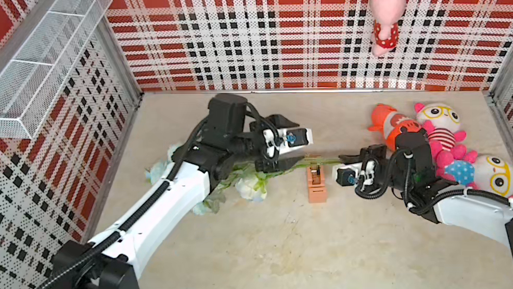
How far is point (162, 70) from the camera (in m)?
1.211
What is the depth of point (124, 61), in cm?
116.0
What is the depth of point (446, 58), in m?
1.193
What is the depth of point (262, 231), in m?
0.938
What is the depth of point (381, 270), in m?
0.878
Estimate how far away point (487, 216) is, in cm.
55.9
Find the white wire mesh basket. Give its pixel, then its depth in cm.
(76, 15), 79.6 cm
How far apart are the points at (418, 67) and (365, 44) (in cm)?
20.6
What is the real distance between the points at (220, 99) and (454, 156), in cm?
65.6
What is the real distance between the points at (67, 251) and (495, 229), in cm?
55.8
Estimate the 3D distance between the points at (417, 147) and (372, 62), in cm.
57.5
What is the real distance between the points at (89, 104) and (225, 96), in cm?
56.2
